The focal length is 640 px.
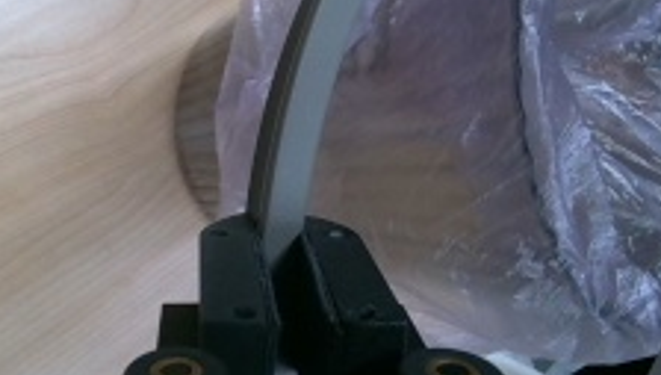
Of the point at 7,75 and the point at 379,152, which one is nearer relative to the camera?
the point at 379,152

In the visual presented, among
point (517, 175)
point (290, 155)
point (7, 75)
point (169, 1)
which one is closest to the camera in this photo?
point (290, 155)

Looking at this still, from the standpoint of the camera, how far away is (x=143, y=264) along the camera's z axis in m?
0.39

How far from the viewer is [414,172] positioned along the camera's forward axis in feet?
0.72

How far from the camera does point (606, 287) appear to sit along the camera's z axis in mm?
227

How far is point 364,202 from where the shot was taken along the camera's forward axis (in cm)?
23.0

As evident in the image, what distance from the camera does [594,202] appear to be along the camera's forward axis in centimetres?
22.0

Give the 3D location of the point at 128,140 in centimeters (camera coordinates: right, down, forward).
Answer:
(-12.4, -2.9, 38.2)

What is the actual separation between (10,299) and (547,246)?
27.6 cm

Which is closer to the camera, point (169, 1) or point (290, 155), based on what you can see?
point (290, 155)

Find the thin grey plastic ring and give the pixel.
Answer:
[302,104]

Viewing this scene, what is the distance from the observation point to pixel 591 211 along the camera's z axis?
219 mm

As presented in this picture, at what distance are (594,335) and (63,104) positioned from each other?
290 mm

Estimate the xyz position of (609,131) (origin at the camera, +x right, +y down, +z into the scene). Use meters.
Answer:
(0.122, -0.024, 0.313)

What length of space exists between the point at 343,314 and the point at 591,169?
0.16 m

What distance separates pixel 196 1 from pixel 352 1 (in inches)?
13.36

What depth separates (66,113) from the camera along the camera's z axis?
1.174ft

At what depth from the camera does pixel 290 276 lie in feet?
0.36
